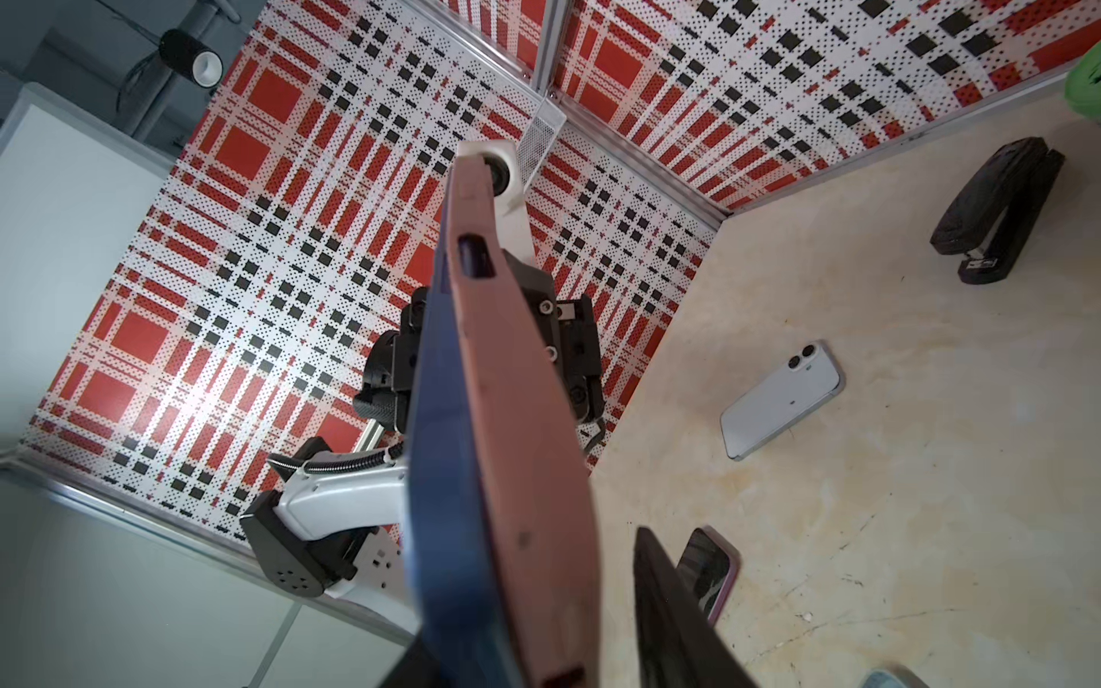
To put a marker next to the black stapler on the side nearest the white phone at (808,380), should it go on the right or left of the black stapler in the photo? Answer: left
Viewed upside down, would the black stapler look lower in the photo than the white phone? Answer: yes
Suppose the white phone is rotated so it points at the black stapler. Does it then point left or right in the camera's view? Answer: right
